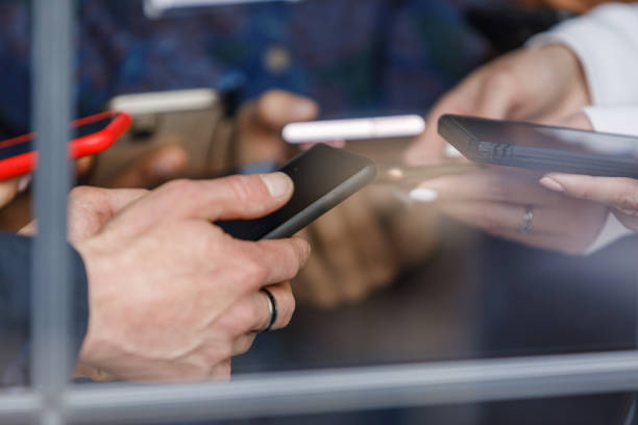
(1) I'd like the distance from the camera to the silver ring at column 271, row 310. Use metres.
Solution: about 0.454 metres
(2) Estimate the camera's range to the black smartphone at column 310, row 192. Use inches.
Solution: about 18.2 inches
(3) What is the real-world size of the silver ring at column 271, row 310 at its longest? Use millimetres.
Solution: about 21 millimetres
